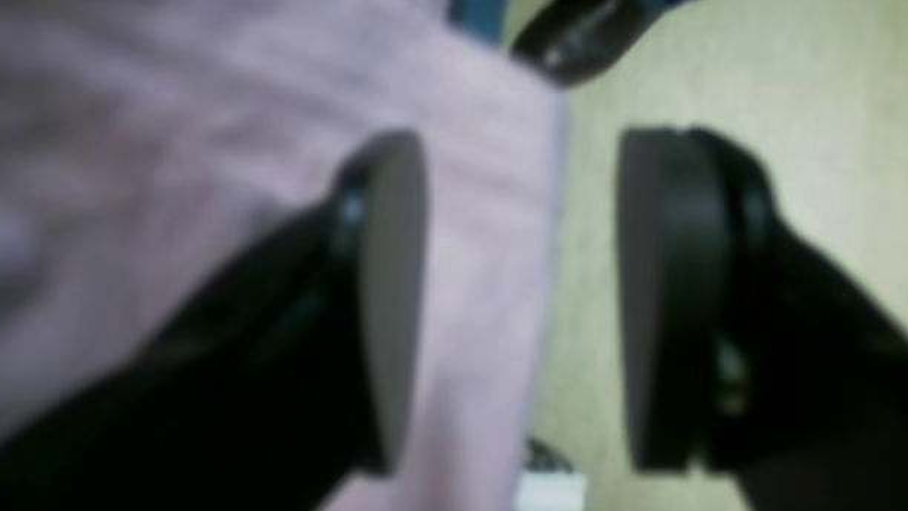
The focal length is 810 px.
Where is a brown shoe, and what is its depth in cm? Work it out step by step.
Position in the image: (576, 37)
Endpoints: (556, 0), (616, 60)
Size in pixels = √((616 - 556)² + (60 - 0)²) = 85 px
Actual size ≈ 11.1 cm
Distance = focal length · actual size / size in pixels = 810 · 11.1 / 85 = 105.8 cm
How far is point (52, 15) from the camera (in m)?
0.120
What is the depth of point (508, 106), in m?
0.172
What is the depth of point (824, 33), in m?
1.282
